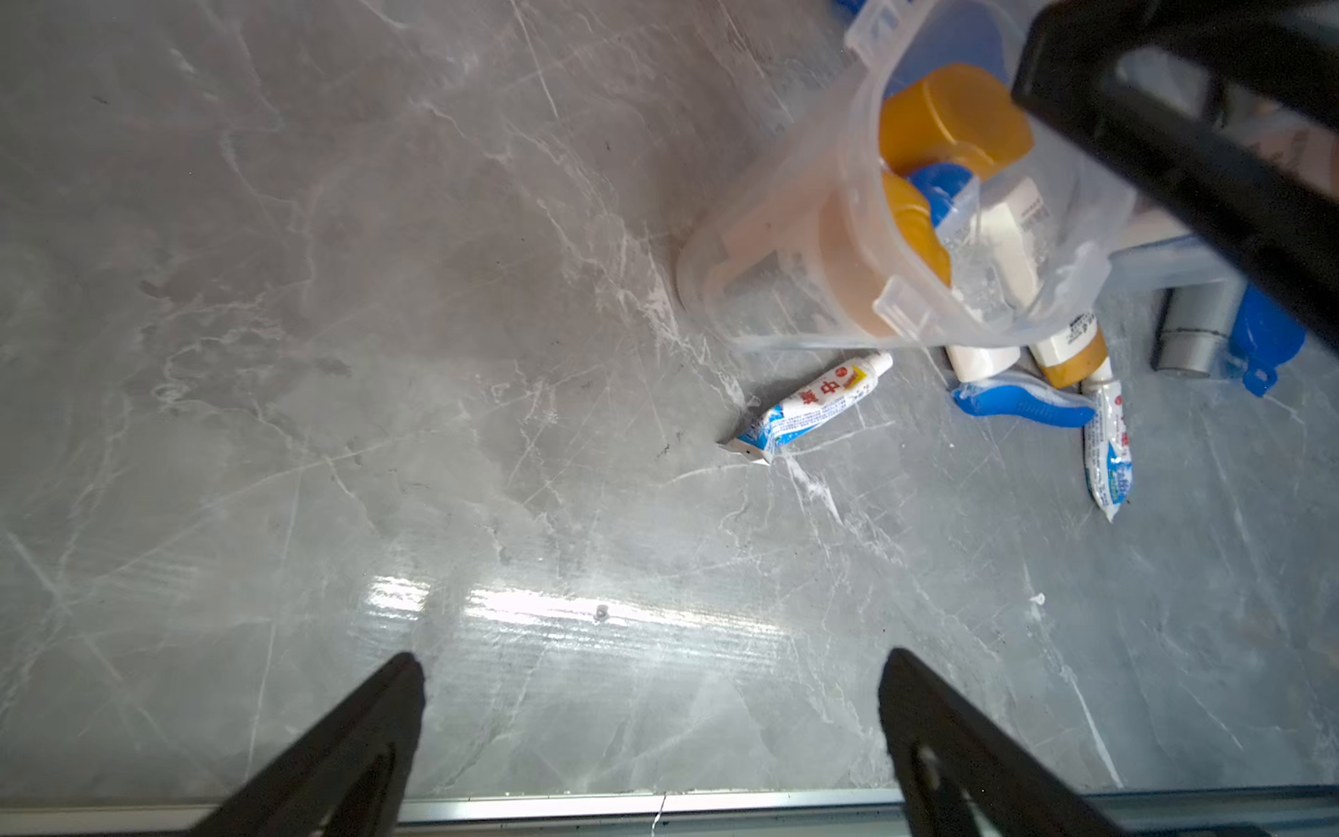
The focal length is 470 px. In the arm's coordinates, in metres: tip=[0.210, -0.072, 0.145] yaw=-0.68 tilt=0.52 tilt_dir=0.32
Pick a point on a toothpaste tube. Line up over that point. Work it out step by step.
Toothpaste tube: pixel (848, 381)
Spot straight below the gripper: (571, 516)
Gap right in the image: about 0.140 m
Gap up in the image: about 0.059 m
Image right, in the arm's axes = (cos(yaw), sin(yaw)) = (cos(-0.68), sin(-0.68)) = (0.778, -0.629)
Image up, in the arm's axes = (-sin(yaw), cos(yaw)) = (0.629, 0.778)
Move = gap right * image right + gap up * image up = 0.140 * (0.778, -0.629) + 0.059 * (0.629, 0.778) = (0.146, -0.042) m
New position = tip + move = (0.210, -0.072) + (0.146, -0.042) = (0.356, -0.114) m
Length of the move = sqrt(0.146^2 + (-0.042)^2) = 0.152 m
Already lined up (within 0.02 m)? 0.152 >= 0.02, so no
